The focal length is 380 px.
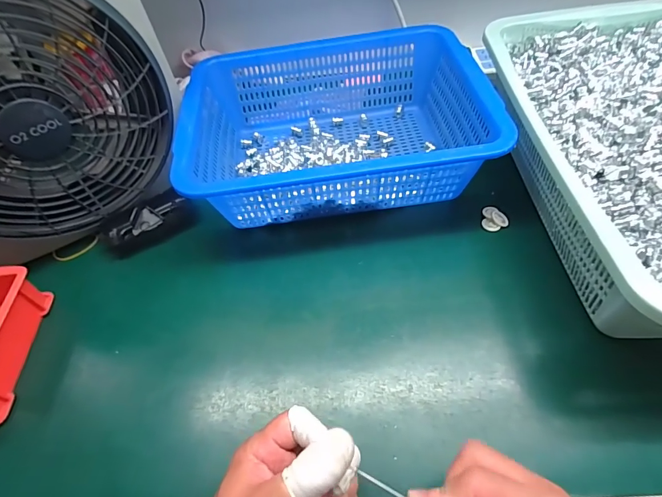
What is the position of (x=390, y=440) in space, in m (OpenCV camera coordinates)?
(0.050, 0.160, 0.315)

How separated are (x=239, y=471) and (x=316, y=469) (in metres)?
0.061

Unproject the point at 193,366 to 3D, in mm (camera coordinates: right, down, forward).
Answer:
(-134, 114, 365)

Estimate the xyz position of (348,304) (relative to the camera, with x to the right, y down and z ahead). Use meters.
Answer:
(0.019, 0.058, 0.391)

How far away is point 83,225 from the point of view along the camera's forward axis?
0.459 metres

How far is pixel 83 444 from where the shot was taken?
1.060ft

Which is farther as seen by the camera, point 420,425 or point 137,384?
point 137,384

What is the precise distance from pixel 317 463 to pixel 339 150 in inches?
14.43

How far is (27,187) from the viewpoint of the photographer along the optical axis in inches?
15.18

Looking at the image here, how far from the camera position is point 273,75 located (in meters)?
0.534

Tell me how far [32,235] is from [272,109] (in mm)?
346

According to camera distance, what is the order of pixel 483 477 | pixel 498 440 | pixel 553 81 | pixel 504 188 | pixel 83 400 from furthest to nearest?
pixel 504 188 → pixel 553 81 → pixel 83 400 → pixel 498 440 → pixel 483 477

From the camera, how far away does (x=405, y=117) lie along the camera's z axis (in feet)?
1.856

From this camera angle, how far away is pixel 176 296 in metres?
0.410

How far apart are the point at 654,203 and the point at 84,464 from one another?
20.98 inches

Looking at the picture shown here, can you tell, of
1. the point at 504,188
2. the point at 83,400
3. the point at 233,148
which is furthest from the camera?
the point at 233,148

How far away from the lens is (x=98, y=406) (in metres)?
0.345

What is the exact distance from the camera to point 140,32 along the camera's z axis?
386 mm

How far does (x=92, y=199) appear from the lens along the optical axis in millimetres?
465

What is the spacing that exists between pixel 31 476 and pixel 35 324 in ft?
0.520

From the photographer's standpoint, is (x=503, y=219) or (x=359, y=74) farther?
(x=359, y=74)

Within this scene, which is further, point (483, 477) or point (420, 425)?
point (420, 425)

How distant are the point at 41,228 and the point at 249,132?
29.3 cm
